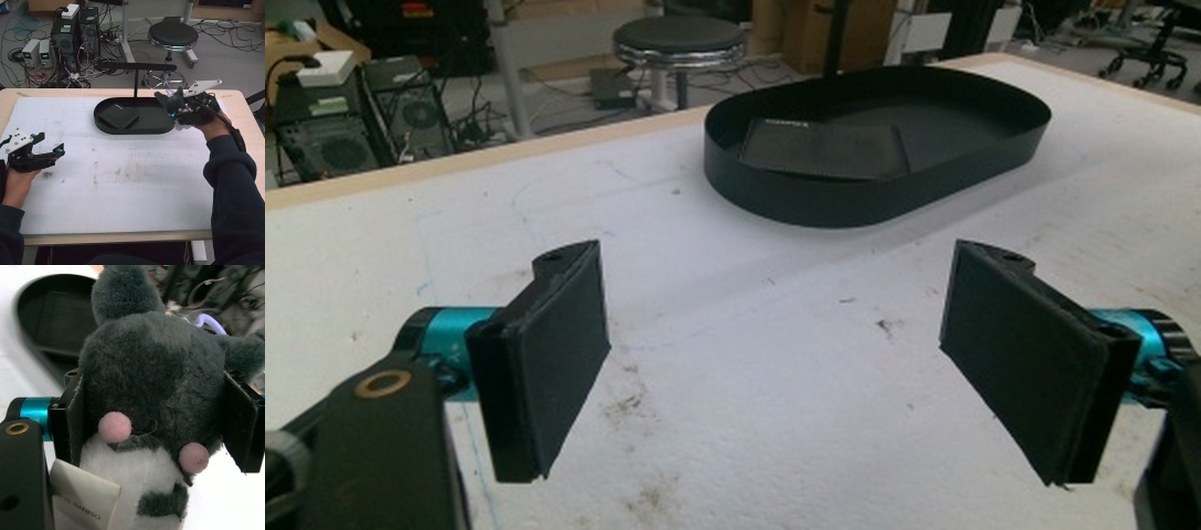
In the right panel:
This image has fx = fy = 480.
Prompt: Tell me how far into the scene the tray near (861, 189) sits, measured from the camera. No need to be exact. Write numbers in words.
Response: Twenty-seven centimetres.

Prompt: Depth to the spot at (533, 409), please. No need to be exact. Write numbers in words.
Response: Seven centimetres.

Prompt: Along the viewing direction, how far away is the spot at (720, 36)? No need to be exact. Write numbers in words.
Response: One hundred nine centimetres.

Prompt: How far off is the spot at (319, 91) from whoever took this picture? No need to be exact. Write numbers in words.
Response: One hundred thirteen centimetres.

Prompt: How do the spot at (782, 63) and the spot at (530, 153) compare, which is closer to the camera?
Response: The spot at (530, 153).

Prompt: What's the length of the vector from the spot at (1158, 142) to the tray near (861, 189)? No need to be exact. Write numbers in words.
Response: Thirty-three centimetres.

Prompt: Where along the depth axis is the spot at (725, 427), counting from the camera? No need to be exact. Write numbers in words.
Response: Eighteen centimetres.

Prompt: How far from the camera would you say the spot at (1158, 142) is? No need to be exact. Write numbers in words.
Response: Forty-one centimetres.

